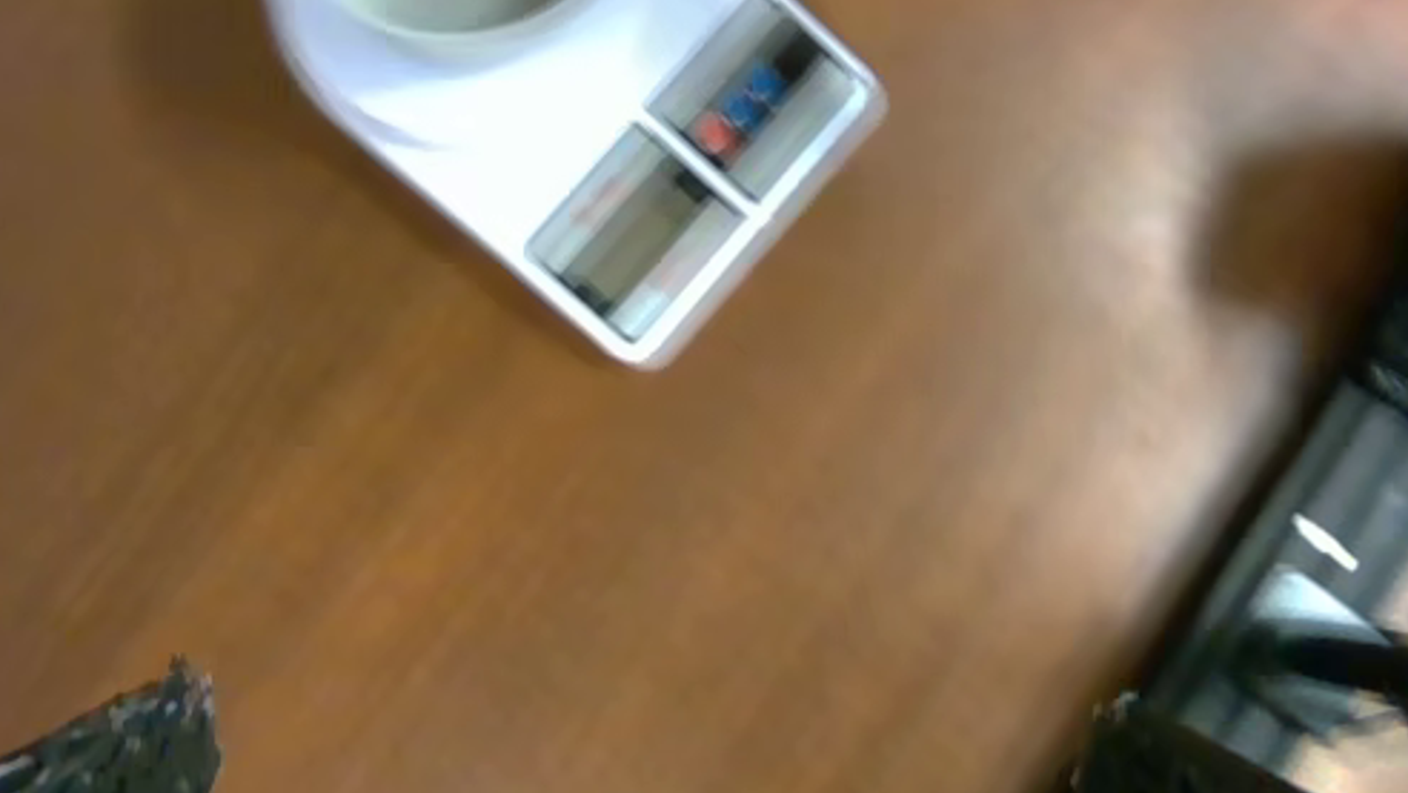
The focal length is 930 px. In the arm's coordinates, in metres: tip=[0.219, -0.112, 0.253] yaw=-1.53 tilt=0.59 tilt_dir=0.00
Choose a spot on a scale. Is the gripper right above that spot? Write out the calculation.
Scale: at (625, 150)
Spot straight below the gripper: (642, 594)
Error right in the picture ≈ -0.008 m
Error up in the picture ≈ 0.166 m
Picture right, in the arm's axes = (cos(yaw), sin(yaw)) = (cos(-1.53), sin(-1.53)) = (0.041, -0.999)
Picture up, in the arm's axes = (-sin(yaw), cos(yaw)) = (0.999, 0.041)
Move = error right × picture right + error up × picture up = -0.008 × (0.041, -0.999) + 0.166 × (0.999, 0.041) = (0.166, 0.015) m
Target = tip + move = (0.219, -0.112) + (0.166, 0.015) = (0.385, -0.097) m
Distance to move = √(0.166² + 0.015²) = 0.167 m
Lined up (within 0.02 m)? 0.167 ≥ 0.02, so no
